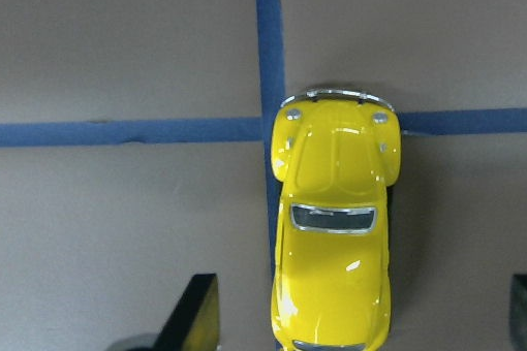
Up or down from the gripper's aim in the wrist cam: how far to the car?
up by 1.1 cm

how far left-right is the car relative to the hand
left by 1.0 cm

